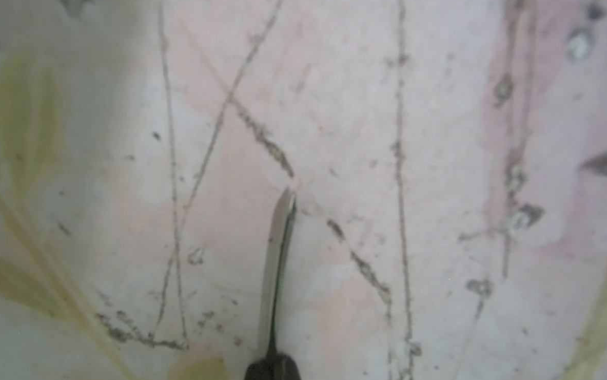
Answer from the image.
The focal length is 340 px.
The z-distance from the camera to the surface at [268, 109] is 6.3 centimeters.
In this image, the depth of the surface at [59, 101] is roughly 6.1 centimeters.
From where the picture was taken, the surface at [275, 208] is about 7.2 centimeters away.
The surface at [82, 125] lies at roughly 6.3 centimeters from the camera.
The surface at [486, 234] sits 7.7 centimeters from the camera.
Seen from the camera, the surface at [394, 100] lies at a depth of 6.3 centimeters.
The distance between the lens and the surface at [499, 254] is 7.9 centimeters.
